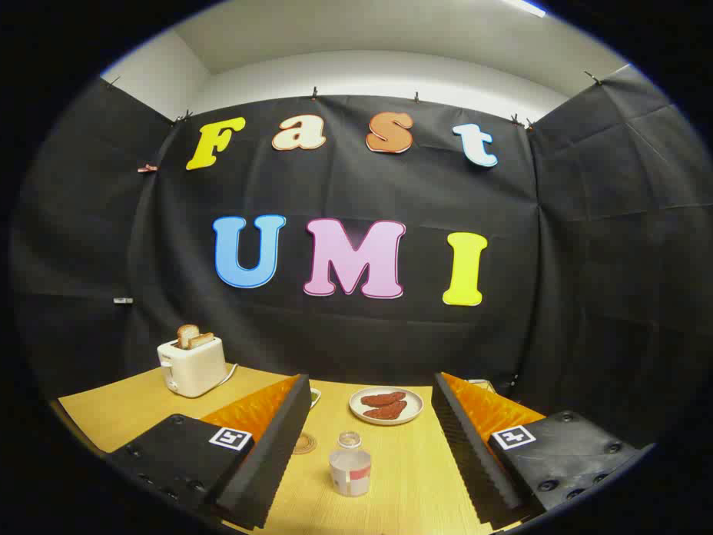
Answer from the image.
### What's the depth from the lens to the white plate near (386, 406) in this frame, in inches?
22.4 in.

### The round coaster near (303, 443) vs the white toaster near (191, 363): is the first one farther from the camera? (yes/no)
No.

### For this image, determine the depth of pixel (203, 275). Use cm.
89.6 cm.

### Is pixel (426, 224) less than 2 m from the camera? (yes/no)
Yes.

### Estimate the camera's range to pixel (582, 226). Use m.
0.632 m.

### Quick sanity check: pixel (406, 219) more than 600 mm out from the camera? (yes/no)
Yes.

